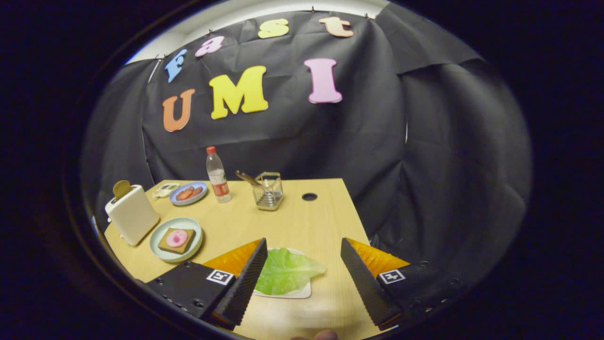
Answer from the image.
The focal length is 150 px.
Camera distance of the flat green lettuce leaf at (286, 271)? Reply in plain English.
The scene depth at the flat green lettuce leaf at (286, 271) is 222 mm.
